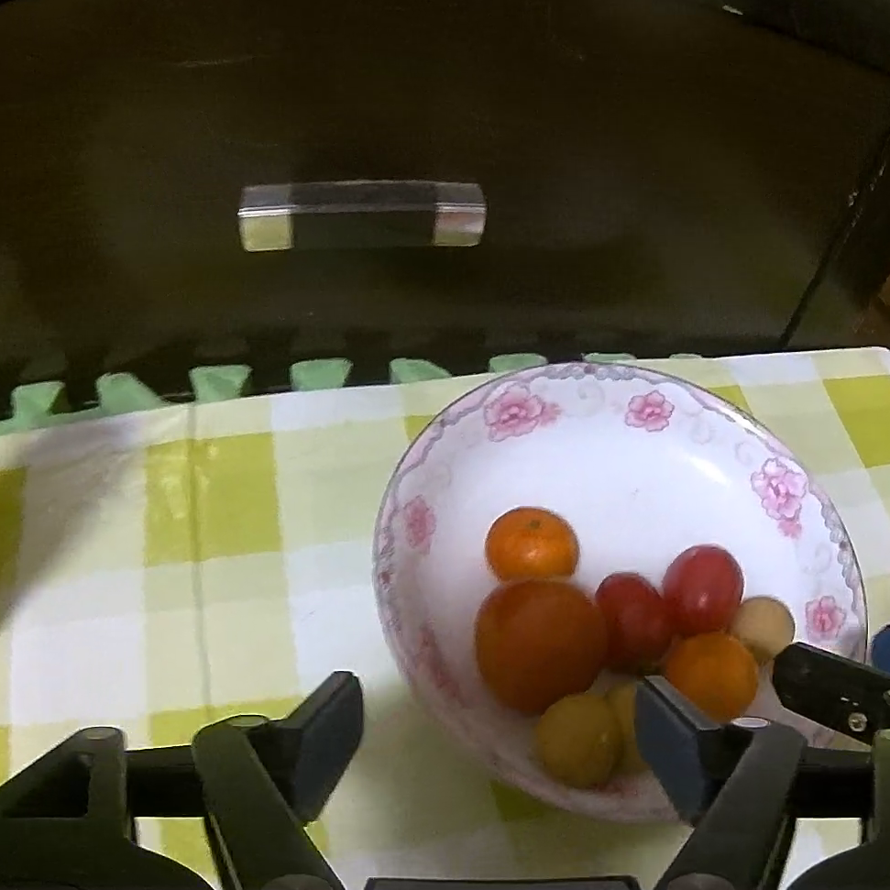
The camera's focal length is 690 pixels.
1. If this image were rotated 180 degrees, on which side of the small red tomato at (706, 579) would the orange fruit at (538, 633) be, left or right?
Right.
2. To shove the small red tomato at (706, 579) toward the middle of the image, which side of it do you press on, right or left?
Right.
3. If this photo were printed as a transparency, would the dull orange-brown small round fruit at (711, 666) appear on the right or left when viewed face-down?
Left.
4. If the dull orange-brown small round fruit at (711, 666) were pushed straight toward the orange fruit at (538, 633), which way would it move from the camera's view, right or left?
Left.
